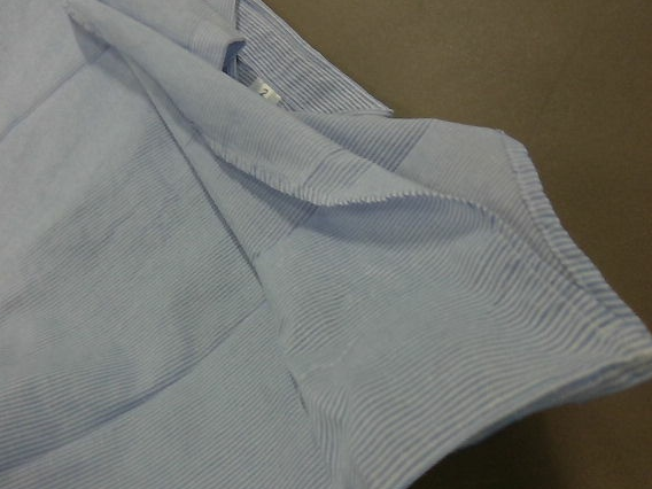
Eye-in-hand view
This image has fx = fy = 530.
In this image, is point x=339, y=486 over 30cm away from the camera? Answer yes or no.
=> No
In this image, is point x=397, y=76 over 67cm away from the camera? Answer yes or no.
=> No
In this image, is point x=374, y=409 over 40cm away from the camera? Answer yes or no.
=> No
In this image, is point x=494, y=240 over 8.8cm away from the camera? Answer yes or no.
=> Yes
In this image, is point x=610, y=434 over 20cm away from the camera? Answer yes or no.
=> Yes
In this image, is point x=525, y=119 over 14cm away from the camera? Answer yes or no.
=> Yes
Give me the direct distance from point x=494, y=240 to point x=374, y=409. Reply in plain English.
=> That's roughly 8.0cm.
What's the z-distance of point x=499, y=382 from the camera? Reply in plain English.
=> That's 17.3cm.
